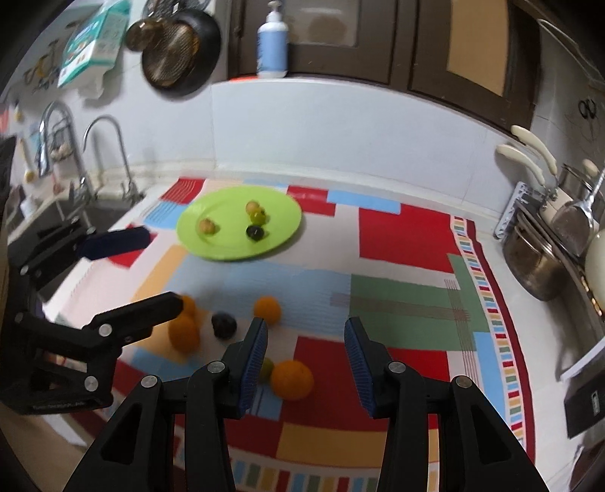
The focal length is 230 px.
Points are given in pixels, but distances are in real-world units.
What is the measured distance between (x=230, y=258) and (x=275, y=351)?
0.144 metres

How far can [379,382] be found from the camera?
0.071 meters

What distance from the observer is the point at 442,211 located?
0.449 m

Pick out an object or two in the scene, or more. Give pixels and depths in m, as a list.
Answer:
- patchwork mat (408,234): 0.406 m
- green plate (278,204): 0.427 m

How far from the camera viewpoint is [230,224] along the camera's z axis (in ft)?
1.279

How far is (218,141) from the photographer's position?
1.477 ft

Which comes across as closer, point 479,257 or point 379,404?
point 379,404

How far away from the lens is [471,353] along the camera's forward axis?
0.760 ft

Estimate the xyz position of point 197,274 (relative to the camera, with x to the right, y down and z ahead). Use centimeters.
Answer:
(-15.4, 2.0, 30.5)

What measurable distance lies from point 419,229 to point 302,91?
0.353 metres

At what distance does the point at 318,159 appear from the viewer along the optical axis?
1.482 feet

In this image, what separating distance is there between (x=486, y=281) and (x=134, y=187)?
811 millimetres

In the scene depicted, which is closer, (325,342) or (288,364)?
(288,364)

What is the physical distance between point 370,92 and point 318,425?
0.502 meters

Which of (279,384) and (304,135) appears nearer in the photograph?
(279,384)

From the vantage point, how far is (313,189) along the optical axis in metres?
0.476

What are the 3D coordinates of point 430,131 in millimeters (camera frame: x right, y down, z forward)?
(245, -252, 359)

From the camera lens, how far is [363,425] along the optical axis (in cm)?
17.8
